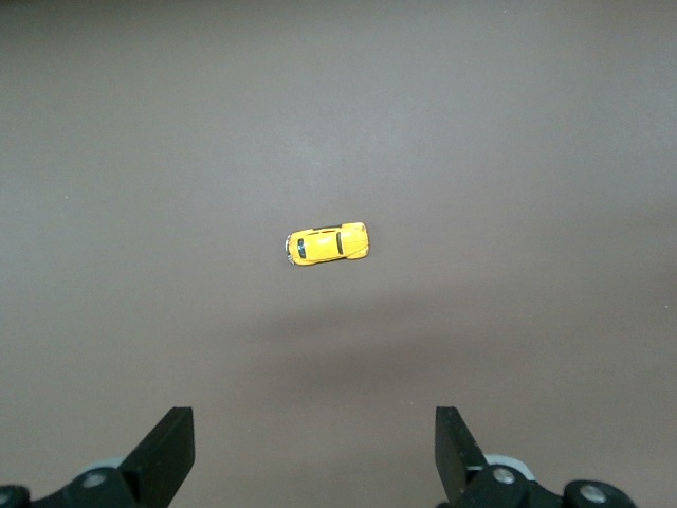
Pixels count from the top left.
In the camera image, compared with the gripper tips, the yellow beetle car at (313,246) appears higher.
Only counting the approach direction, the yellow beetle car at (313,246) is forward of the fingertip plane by 37.6 cm.
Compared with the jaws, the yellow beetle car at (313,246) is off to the left.
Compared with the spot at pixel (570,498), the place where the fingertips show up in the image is higher.
